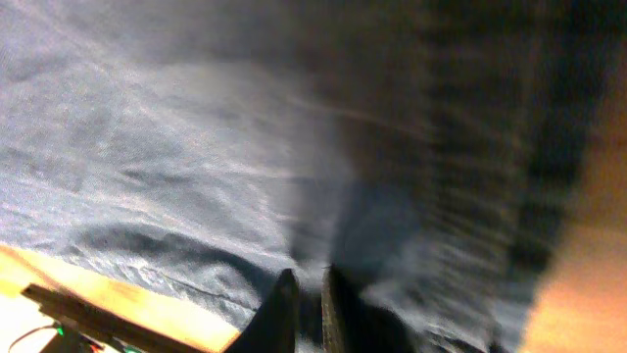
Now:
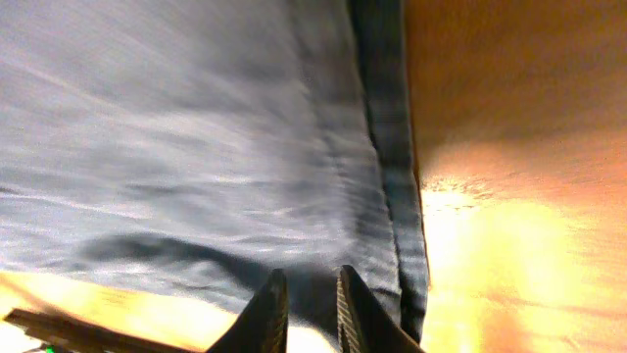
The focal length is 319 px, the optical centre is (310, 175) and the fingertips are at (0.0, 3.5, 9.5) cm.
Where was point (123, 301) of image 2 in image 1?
[132, 294]
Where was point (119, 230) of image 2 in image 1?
[116, 219]
